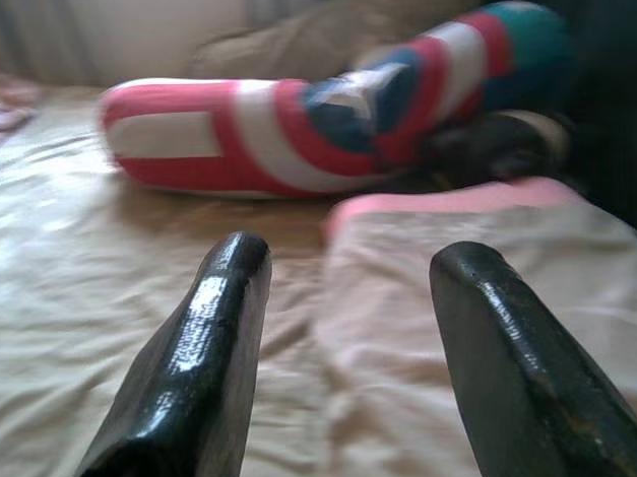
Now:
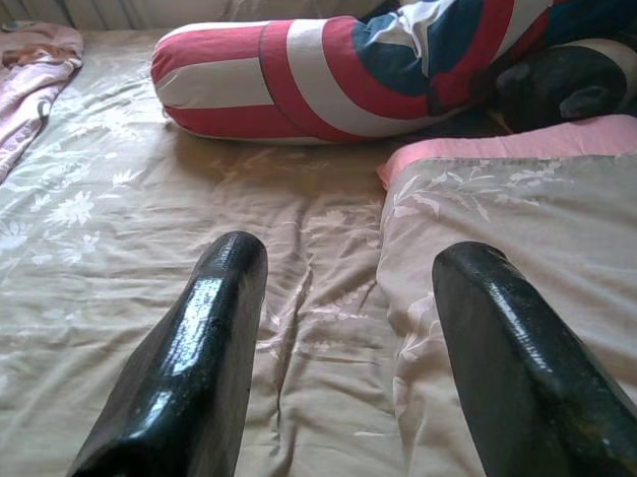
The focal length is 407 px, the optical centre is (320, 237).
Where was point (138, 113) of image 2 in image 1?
[84, 163]
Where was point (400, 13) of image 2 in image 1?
[349, 79]
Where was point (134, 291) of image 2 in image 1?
[46, 345]
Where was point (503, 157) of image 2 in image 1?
[441, 211]
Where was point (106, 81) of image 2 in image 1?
[56, 132]
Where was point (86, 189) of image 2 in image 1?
[13, 235]
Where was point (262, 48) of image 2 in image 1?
[213, 103]
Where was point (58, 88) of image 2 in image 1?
[4, 135]
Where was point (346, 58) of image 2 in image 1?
[295, 116]
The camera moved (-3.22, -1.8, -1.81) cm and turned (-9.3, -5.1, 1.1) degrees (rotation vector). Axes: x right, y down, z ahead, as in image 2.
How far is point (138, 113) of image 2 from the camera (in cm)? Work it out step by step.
In image 1: (84, 163)
Lens distortion: small
Without the rotation = (84, 163) rotated by (9.3, 5.1, -1.1) degrees = (120, 102)
Shift in x = 120 − 138 = -18 px
Pixels from centre = 120 − 320 = -200 px
Depth = (focal length × move right − pixels from centre × move ahead) ÷ shift = (407 × (-3.22) − (-200) × (-1.81)) ÷ (-18) = (-1310.54 − 362) ÷ (-18) = -1672.54 ÷ (-18) = 92.9 cm
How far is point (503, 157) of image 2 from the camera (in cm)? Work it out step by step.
In image 1: (441, 211)
Lens distortion: small
Without the rotation = (441, 211) rotated by (9.3, 5.1, -1.1) degrees = (484, 139)
Shift in x = 484 − 503 = -19 px
Pixels from centre = 484 − 320 = 164 px
Depth = (focal length × move right − pixels from centre × move ahead) ÷ shift = (407 × (-3.22) − 164 × (-1.81)) ÷ (-19) = (-1310.54 − (-296.84)) ÷ (-19) = -1013.7 ÷ (-19) = 53.4 cm
